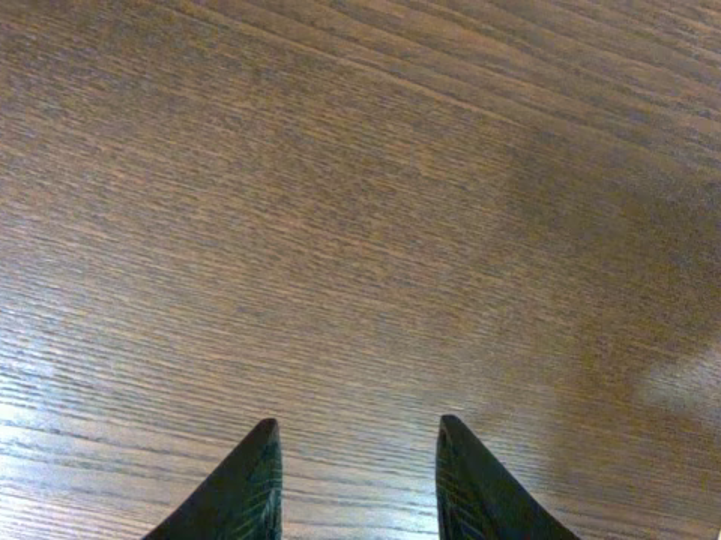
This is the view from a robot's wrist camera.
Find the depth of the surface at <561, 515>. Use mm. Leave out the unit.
190

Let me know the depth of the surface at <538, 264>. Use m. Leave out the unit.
0.172

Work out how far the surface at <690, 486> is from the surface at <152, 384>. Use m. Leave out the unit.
0.211

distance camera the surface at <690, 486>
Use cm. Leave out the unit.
19.2

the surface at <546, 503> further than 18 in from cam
No

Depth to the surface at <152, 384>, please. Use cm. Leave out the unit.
17.1

